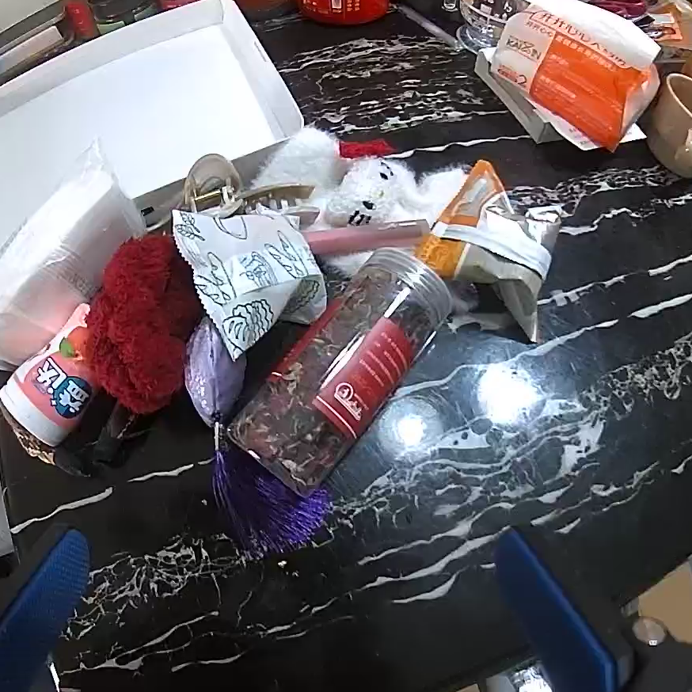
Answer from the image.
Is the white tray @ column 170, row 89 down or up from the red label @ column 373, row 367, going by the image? up
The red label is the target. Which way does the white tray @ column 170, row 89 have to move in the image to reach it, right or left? right
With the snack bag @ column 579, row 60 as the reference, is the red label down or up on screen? down
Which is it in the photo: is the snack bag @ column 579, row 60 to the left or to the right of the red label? right
